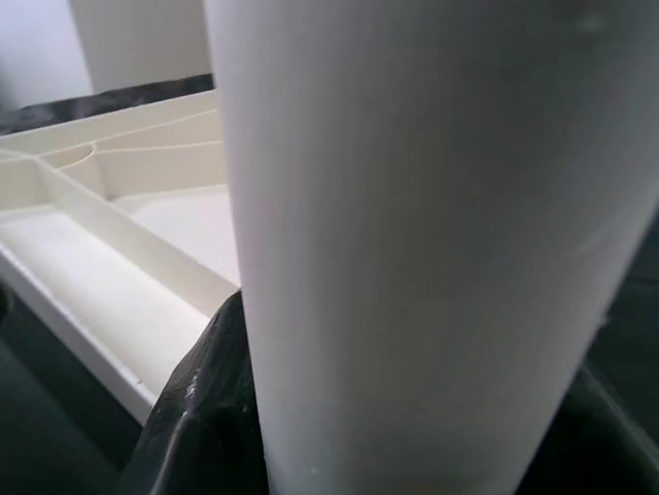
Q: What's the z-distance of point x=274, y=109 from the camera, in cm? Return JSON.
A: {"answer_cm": 4.7}
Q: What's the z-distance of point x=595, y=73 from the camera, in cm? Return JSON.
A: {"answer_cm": 4.0}
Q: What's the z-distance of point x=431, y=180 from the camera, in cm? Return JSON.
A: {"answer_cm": 4.4}
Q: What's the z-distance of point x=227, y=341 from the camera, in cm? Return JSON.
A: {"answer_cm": 6.2}
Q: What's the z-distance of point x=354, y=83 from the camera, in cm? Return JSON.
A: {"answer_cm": 4.2}
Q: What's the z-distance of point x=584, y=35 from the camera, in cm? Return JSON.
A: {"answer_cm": 3.8}
